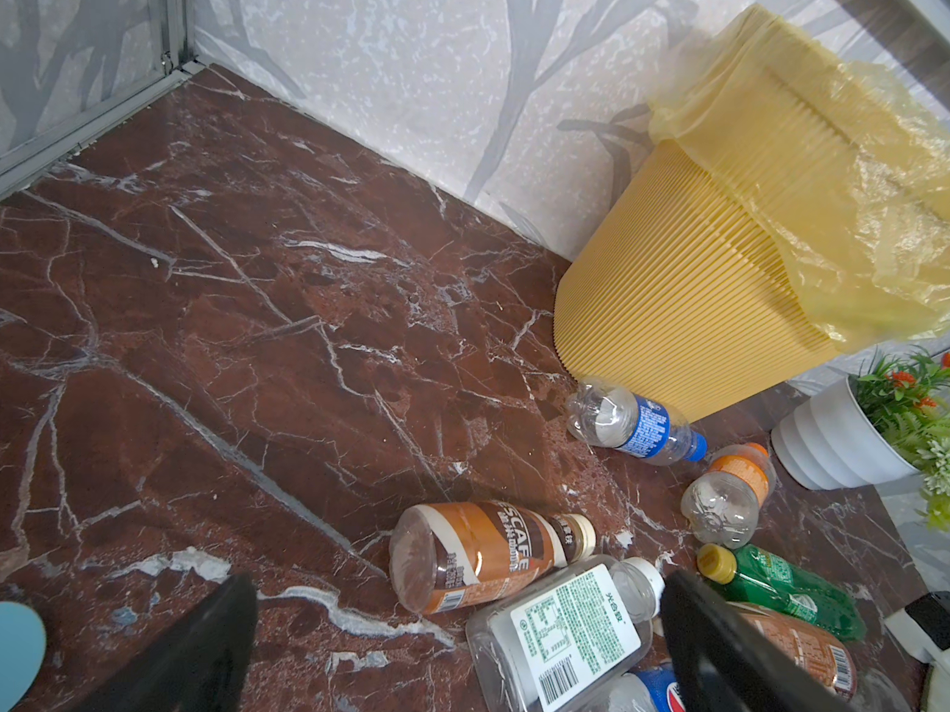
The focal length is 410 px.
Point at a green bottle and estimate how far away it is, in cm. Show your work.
Pixel: (748, 574)
Opposite edges: (696, 557), (858, 614)
Size in the image = √((858 - 696)² + (614 - 557)²) = 172 px
True size ≈ 15.4 cm
Depth = focal length · true size / size in the image = 410 · 15.4 / 172 = 36.7 cm
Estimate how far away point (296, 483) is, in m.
0.279
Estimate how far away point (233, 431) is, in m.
0.278
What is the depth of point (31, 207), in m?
0.295
